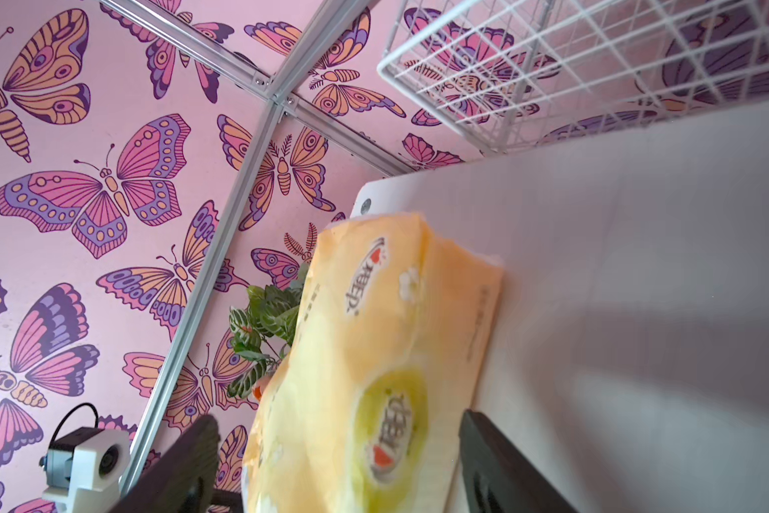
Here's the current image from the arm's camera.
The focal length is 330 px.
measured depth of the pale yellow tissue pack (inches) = 3.9
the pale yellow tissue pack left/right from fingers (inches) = right by 0.3
